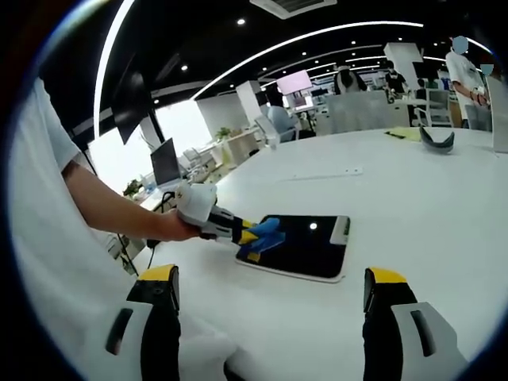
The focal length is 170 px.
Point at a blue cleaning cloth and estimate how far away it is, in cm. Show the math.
Location: (271, 238)
Endpoints: (240, 248), (276, 230)
Span in pixels = sqrt((276 - 240)^2 + (248 - 230)^2) = 40 px
True span: about 9.3 cm
Depth = focal length * true span / span in pixels = 170 * 9.3 / 40 = 39.5 cm
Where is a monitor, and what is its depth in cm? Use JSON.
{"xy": [295, 82], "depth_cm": 242.2}
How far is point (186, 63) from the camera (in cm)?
256.2
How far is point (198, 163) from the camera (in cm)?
393.0
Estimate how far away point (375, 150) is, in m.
0.579
